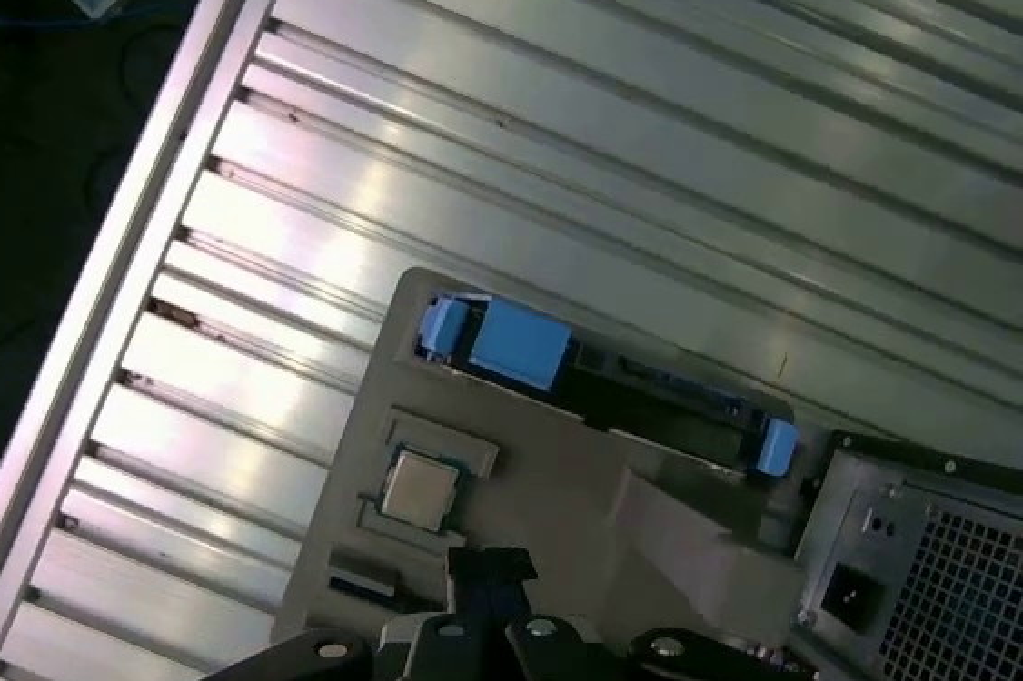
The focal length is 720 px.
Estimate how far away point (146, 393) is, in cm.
37.3
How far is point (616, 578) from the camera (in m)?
0.365
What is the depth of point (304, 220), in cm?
37.6
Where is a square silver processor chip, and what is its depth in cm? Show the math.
Pixel: (418, 483)
Opposite edges: (388, 479), (453, 502)
Size in pixels = √((453 - 388)² + (502 - 479)²) = 69 px
Actual size ≈ 3.4 cm
Depth = focal length × actual size / size in pixels = 720 × 3.4 / 69 = 35.5 cm
